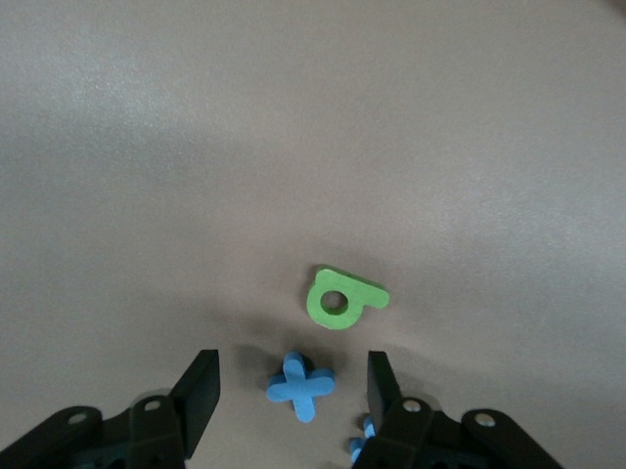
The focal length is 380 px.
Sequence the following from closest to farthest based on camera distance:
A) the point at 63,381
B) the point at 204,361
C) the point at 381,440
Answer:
the point at 381,440 → the point at 204,361 → the point at 63,381

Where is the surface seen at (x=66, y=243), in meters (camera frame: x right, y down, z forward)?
(-0.107, 0.002, 0.161)

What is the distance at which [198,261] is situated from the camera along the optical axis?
16.2cm

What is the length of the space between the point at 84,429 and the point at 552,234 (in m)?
0.18

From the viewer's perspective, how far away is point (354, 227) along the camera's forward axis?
6.34 inches

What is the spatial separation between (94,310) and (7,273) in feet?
0.13

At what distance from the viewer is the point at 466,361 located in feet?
0.55

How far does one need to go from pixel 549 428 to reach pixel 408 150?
142 millimetres

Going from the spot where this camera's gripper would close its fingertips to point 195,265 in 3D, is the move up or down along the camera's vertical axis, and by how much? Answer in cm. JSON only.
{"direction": "up", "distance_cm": 5.1}

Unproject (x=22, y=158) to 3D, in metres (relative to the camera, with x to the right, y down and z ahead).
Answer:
(-0.122, -0.033, 0.156)

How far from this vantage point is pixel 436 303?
165 millimetres

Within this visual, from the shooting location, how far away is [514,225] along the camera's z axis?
0.16 meters

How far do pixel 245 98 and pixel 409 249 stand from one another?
0.09 m

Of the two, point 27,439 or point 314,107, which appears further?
point 314,107

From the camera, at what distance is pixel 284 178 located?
158mm

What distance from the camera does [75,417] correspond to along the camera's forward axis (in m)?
0.10

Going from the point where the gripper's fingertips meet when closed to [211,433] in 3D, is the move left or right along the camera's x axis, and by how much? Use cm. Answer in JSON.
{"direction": "left", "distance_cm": 3.7}

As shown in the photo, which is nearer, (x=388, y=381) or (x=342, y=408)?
(x=388, y=381)

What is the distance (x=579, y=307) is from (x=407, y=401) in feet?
0.34

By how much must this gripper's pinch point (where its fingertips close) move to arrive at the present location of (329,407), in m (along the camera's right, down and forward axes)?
(0.016, 0.014, 0.007)

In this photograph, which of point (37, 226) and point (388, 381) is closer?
point (388, 381)

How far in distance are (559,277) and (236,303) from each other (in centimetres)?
14.2

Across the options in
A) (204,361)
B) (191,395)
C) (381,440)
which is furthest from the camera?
(204,361)

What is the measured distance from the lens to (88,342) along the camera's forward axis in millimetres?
166

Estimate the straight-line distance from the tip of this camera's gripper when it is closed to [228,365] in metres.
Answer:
0.03

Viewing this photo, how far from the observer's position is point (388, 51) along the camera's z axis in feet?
0.50

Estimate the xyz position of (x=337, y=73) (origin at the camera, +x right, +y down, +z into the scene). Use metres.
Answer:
(0.009, -0.067, 0.154)
